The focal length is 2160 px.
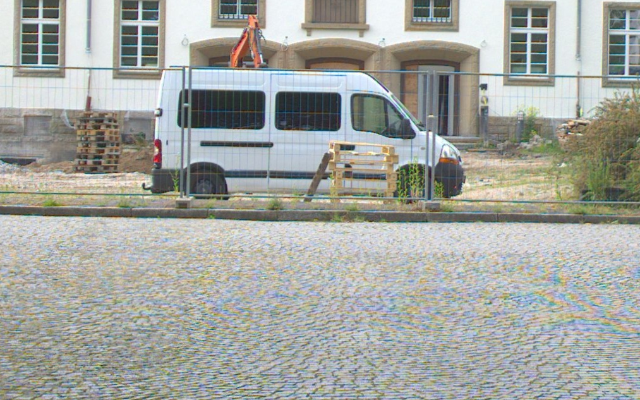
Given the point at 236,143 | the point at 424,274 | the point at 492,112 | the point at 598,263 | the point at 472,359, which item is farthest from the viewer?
the point at 492,112

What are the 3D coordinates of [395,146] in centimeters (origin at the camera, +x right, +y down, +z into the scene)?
(117, -81, 3343)

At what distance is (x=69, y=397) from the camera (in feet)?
36.8

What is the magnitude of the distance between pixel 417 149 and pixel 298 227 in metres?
8.95

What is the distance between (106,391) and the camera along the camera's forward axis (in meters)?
11.4

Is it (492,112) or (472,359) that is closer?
(472,359)

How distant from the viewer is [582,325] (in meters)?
14.8

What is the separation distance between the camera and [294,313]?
1539 cm

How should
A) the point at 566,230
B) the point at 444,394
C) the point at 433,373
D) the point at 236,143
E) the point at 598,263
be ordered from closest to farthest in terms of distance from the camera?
the point at 444,394
the point at 433,373
the point at 598,263
the point at 566,230
the point at 236,143

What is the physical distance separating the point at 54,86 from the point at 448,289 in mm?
48800

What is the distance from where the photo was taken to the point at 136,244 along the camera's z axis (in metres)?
22.0

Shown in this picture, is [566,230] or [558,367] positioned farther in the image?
[566,230]

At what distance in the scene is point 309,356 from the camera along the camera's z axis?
12.8 m

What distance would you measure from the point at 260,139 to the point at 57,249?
15670mm

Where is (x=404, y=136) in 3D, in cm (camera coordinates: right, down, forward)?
(131, -99, 3358)

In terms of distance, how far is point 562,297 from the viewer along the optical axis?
17.1 metres

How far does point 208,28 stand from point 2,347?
5200cm

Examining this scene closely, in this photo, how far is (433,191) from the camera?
31192 millimetres

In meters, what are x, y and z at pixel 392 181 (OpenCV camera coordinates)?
(1.13, -0.29, 33.53)

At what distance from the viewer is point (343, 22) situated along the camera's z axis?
64926 mm

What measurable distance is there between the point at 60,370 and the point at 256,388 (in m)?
1.47

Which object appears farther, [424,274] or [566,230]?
[566,230]

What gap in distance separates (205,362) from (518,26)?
5303cm
